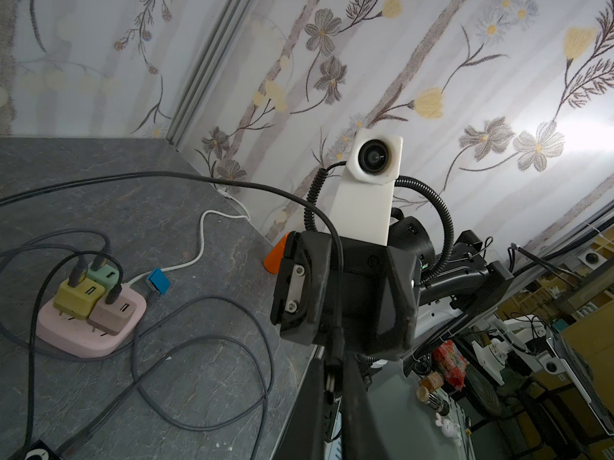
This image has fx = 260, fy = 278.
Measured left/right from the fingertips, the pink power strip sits thirty-four centimetres left.
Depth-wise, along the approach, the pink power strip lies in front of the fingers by seventeen centimetres.
